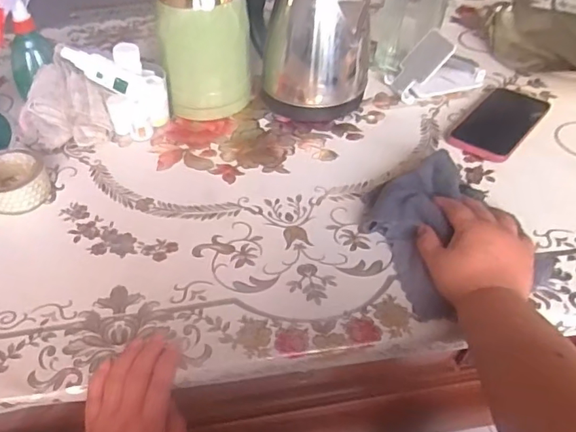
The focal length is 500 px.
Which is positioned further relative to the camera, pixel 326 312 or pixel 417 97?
pixel 417 97

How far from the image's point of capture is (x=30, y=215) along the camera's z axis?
59.9cm

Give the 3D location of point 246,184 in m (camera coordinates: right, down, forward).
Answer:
(-0.057, -0.040, 0.663)

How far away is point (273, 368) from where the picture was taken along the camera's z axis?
0.494 metres

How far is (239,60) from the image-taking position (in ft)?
2.383

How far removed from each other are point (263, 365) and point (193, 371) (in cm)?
6.9

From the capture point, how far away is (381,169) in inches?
27.33

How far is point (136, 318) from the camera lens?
0.507 metres

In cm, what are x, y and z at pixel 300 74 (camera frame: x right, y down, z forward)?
(1.3, -20.0, 75.4)

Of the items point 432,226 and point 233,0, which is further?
point 233,0

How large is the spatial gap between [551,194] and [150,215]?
491mm

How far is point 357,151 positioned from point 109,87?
1.134 feet

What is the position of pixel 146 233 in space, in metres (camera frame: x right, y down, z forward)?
(-0.172, 0.021, 0.593)

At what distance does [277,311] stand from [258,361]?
0.204ft

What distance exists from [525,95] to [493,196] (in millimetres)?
240

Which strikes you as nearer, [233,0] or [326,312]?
[326,312]

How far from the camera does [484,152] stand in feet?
2.349

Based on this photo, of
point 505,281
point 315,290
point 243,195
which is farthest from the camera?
point 243,195

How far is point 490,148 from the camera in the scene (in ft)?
2.356

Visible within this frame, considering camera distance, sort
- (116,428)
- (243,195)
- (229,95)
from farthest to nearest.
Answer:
(229,95) → (243,195) → (116,428)

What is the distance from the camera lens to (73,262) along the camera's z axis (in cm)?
55.1

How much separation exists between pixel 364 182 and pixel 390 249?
0.372 ft

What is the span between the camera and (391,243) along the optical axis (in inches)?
23.57
